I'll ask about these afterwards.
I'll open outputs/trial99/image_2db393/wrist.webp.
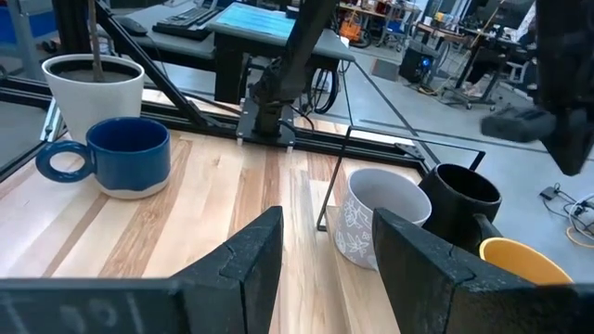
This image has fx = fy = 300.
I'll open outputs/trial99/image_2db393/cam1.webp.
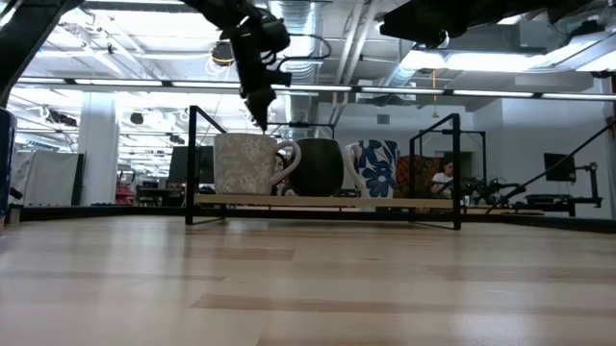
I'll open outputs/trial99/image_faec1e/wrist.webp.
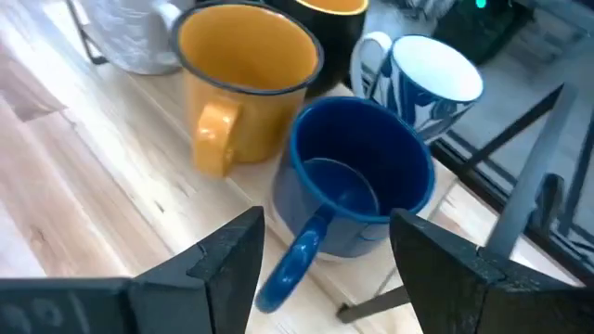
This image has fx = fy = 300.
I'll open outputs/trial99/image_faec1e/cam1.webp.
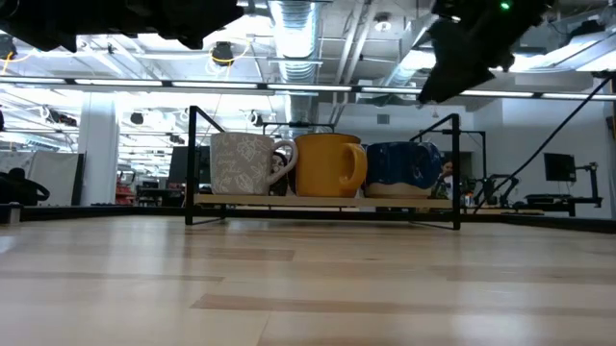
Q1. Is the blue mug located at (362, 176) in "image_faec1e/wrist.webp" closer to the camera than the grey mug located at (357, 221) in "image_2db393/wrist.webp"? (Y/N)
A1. Y.

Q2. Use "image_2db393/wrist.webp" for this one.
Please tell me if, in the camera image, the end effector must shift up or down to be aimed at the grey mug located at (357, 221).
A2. Down.

